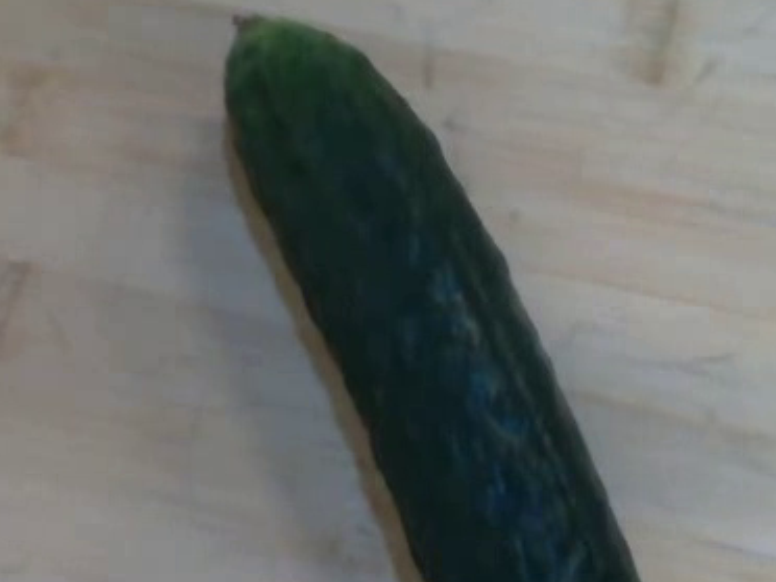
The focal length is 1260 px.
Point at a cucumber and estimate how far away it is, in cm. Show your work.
Pixel: (516, 541)
Edge pixels: (378, 466), (558, 388)
Size in the image = √((558 - 378)² + (466 - 388)²) = 196 px
True size ≈ 3.8 cm
Distance from the camera = focal length × true size / size in the image = 1260 × 3.8 / 196 = 24.4 cm
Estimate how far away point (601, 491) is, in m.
0.239
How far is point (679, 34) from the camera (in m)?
0.289
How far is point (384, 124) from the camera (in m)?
0.255
